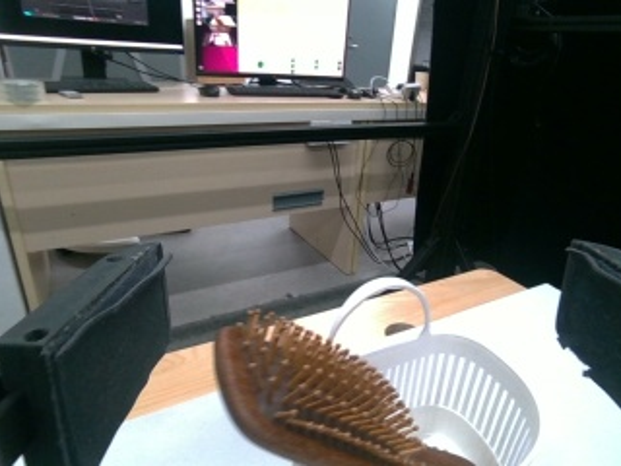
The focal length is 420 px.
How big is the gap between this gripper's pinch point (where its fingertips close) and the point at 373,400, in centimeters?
12.8

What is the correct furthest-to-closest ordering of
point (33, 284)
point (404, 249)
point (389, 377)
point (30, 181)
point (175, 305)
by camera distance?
point (404, 249) > point (175, 305) > point (33, 284) > point (30, 181) > point (389, 377)

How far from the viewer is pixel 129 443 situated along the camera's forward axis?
0.336 metres

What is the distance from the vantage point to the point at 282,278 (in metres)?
1.793

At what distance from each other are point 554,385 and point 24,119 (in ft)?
4.046

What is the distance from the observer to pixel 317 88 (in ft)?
5.614

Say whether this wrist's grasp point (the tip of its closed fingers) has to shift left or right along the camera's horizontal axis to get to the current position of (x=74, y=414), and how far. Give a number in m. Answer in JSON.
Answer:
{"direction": "left", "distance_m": 0.046}

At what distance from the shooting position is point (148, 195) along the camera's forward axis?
1330mm

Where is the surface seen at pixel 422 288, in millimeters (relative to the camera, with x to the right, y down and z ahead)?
(163, 81, 611)

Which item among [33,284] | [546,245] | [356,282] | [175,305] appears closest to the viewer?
[33,284]

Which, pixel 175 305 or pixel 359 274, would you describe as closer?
pixel 175 305

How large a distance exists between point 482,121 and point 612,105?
0.356 m

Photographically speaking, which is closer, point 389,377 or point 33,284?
point 389,377

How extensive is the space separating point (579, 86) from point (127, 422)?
1464 millimetres

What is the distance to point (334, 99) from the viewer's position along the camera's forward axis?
159.2 cm

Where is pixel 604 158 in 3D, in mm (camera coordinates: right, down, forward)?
(884, -225, 1242)

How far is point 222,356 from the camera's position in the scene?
201 millimetres

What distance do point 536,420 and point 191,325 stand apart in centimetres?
135.3

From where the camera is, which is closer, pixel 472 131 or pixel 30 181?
pixel 30 181

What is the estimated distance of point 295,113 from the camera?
55.29 inches

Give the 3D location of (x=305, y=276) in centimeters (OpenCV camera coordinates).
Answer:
(-2.0, 18.8, 181.4)

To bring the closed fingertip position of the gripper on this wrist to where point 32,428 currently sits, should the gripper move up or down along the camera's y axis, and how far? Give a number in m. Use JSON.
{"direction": "down", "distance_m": 0.020}

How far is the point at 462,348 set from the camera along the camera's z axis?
0.321m

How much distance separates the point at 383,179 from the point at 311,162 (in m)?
0.362

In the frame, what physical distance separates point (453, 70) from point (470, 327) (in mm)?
1078

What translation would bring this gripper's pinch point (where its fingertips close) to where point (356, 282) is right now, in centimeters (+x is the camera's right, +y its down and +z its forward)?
(18.2, 20.2, 166.6)

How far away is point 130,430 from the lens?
347 mm
